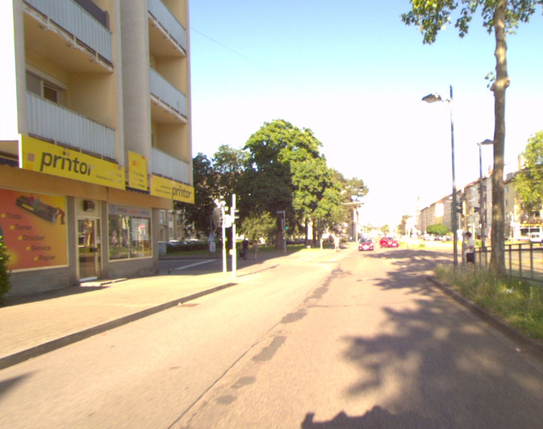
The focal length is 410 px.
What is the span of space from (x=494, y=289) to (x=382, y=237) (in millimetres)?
47797

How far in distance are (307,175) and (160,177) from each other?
84.0ft

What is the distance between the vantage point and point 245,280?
1771cm

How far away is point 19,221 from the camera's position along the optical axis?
42.4ft

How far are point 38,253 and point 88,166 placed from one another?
9.84 ft

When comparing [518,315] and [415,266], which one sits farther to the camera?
[415,266]

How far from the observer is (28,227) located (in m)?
13.3

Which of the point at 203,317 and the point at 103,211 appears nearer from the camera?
the point at 203,317

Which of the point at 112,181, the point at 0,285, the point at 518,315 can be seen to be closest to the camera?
the point at 518,315

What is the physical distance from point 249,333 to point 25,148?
6853 millimetres

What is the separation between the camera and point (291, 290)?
43.5 feet

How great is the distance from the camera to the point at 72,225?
15.0 meters

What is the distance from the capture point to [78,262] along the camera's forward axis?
15171 mm

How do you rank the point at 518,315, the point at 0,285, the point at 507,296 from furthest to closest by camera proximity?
the point at 0,285 > the point at 507,296 > the point at 518,315

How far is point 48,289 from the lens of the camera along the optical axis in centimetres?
1383

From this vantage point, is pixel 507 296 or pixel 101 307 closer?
pixel 507 296

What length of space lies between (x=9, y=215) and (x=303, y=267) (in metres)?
13.9

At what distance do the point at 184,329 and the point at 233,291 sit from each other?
555 centimetres

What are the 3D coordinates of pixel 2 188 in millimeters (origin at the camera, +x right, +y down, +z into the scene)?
(-6374, -582, 12180)

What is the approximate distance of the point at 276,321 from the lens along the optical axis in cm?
853

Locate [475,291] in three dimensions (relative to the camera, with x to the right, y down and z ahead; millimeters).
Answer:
(4735, 1761, 8585)

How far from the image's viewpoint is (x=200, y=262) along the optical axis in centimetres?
3178

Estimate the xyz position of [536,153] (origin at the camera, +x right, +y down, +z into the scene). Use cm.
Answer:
(4607, -1074, 6336)
